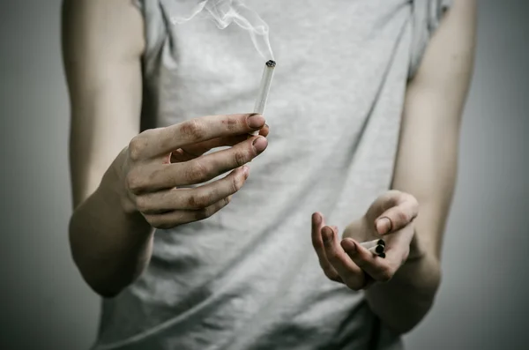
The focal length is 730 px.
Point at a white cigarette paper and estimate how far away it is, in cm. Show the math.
Location: (264, 89)
Edge pixels: (253, 134), (271, 60)
Span in pixels = √((271 − 253)² + (134 − 60)²) = 76 px
True span ≈ 6.5 cm
Depth = focal length × true span ÷ span in pixels = 730 × 6.5 ÷ 76 = 62.4 cm
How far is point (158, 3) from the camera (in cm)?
94.0
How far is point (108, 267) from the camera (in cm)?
85.3
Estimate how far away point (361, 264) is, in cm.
74.7
